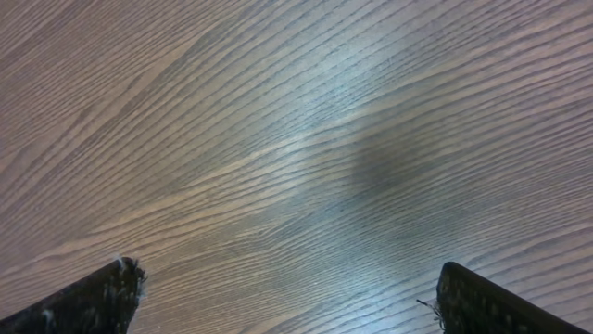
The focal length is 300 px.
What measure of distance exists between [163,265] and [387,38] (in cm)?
32.0

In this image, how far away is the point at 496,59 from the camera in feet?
0.77

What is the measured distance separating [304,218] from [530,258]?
0.646ft

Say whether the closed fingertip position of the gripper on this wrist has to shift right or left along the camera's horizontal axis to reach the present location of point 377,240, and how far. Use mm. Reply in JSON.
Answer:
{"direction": "right", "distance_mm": 78}

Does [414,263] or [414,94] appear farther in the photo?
[414,263]

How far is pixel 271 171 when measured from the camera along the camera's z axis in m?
0.29

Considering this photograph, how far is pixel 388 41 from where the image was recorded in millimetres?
249

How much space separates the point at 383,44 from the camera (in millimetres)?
250

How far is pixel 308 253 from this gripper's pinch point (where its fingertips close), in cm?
20.6

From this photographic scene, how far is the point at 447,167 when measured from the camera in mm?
255

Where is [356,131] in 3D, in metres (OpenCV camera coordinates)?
(0.055, -0.030, 0.266)

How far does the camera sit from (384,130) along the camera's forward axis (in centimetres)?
26.1

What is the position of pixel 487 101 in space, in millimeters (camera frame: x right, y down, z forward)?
(157, -52, 241)

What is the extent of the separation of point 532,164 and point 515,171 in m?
0.01

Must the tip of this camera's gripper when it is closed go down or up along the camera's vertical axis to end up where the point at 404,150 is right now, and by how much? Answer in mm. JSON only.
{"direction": "up", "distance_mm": 47}

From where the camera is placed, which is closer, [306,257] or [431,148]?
[431,148]

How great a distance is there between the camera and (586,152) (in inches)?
9.18

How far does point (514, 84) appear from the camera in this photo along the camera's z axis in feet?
0.77

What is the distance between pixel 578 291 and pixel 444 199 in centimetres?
13.2

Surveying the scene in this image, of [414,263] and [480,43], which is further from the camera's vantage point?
[414,263]

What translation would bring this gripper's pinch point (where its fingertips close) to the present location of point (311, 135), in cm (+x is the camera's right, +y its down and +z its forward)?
(1.6, -6.2, 17.9)

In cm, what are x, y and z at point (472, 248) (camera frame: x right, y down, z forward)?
(15.6, 7.3, 26.2)

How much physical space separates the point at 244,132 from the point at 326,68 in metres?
0.10

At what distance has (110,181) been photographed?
0.33 meters

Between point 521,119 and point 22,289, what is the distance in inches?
22.76
